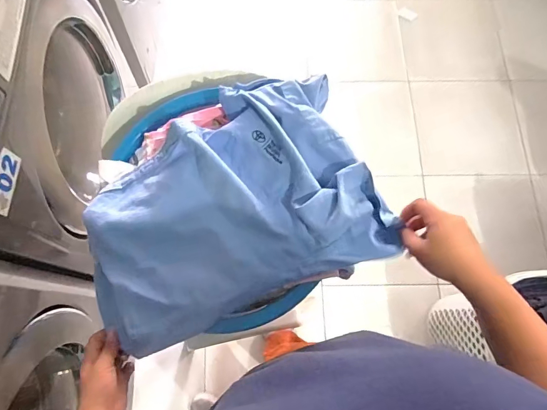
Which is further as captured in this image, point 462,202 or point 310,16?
point 310,16

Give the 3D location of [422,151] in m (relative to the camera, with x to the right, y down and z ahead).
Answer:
(0.547, -0.199, 1.501)

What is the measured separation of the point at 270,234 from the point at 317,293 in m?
0.84

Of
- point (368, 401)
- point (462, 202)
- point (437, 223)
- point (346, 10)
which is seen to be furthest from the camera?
point (346, 10)

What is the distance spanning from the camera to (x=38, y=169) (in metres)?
0.64

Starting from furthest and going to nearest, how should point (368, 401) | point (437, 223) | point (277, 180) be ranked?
point (277, 180), point (437, 223), point (368, 401)

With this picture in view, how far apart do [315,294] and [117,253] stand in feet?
2.94

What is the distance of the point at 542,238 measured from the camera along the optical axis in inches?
55.47

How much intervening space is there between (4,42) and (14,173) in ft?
0.61

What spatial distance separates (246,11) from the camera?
1655 mm

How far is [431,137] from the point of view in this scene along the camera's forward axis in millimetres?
1569

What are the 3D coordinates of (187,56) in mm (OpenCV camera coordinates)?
(-359, -611, 1565)

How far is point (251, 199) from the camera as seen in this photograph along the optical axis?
0.52m

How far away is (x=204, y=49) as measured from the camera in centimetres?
160.0

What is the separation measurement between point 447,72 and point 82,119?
140.9cm

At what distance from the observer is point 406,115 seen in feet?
4.99

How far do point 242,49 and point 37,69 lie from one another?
1.14 m

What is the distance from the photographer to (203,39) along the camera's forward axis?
1605mm

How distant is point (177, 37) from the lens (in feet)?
5.13

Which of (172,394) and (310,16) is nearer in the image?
(172,394)

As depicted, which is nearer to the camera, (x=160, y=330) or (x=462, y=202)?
(x=160, y=330)

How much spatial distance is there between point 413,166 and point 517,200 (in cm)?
38.4

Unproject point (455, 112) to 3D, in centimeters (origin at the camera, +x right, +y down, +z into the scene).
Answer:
(69.9, -36.1, 158.0)
